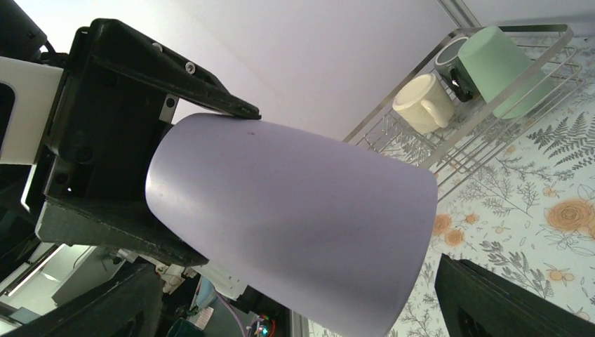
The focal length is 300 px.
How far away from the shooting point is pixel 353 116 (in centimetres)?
83.2

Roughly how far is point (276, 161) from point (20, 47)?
0.184 meters

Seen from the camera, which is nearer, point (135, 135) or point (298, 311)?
point (298, 311)

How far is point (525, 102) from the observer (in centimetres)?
45.3

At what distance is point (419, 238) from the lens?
0.300 ft

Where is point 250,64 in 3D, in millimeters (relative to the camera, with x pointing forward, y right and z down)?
(764, -124, -270)

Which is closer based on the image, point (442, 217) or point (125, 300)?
point (125, 300)

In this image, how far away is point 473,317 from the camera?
8.2cm

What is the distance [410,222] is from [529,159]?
464 millimetres

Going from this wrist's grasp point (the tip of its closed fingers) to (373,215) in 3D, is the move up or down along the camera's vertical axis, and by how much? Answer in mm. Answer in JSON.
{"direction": "up", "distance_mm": 20}

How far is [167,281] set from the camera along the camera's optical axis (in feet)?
5.054

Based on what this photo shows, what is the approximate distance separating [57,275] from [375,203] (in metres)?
4.486

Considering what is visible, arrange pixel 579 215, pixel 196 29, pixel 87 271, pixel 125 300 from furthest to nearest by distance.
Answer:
pixel 87 271
pixel 196 29
pixel 579 215
pixel 125 300

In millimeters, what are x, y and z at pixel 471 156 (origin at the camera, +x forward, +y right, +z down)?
(533, 308, -27)

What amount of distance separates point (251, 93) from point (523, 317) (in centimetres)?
78.6

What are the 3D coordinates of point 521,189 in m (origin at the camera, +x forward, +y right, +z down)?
(0.419, 0.313, 0.026)

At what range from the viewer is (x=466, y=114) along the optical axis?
24.37 inches

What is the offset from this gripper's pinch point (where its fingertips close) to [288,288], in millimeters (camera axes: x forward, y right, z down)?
(7, -6, 6)

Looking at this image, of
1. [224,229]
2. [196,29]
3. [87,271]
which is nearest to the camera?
[224,229]

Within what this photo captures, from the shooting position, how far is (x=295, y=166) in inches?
4.14

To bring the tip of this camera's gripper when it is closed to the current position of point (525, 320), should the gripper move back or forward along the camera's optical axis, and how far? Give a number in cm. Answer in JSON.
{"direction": "back", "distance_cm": 3.3}

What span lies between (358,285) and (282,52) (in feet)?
2.441

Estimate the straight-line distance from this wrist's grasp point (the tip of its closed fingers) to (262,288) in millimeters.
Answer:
25

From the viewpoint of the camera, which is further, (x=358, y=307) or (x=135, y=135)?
(x=135, y=135)

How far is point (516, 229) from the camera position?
1.285ft

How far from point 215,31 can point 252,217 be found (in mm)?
743

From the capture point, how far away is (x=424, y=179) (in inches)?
4.17
